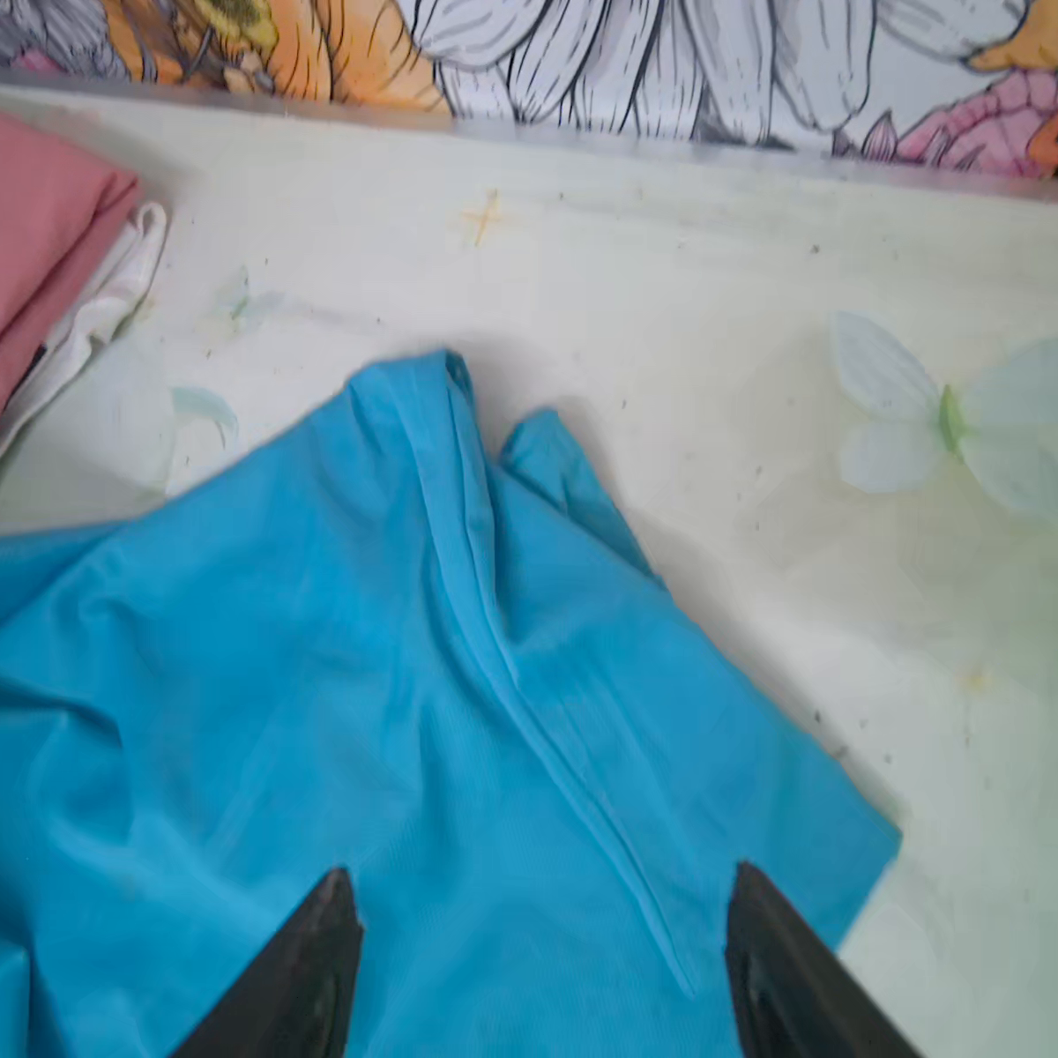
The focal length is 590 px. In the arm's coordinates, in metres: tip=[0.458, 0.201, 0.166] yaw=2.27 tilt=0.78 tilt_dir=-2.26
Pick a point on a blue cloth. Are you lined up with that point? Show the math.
Blue cloth: at (55, 747)
Going straight down, the gripper lands at: (613, 809)
Error right in the picture: about -0.247 m
Error up in the picture: about 0.020 m
Picture right, in the arm's axes = (cos(yaw), sin(yaw)) = (cos(2.27), sin(2.27)) = (-0.644, 0.765)
Picture up, in the arm's axes = (-sin(yaw), cos(yaw)) = (-0.765, -0.644)
Move = error right * picture right + error up * picture up = -0.247 * (-0.644, 0.765) + 0.020 * (-0.765, -0.644) = (0.144, -0.202) m
Target = tip + move = (0.458, 0.201) + (0.144, -0.202) = (0.602, -0.001) m
Length of the move = sqrt(0.144^2 + (-0.202)^2) = 0.248 m
Lined up (within 0.02 m)? 0.248 >= 0.02, so no
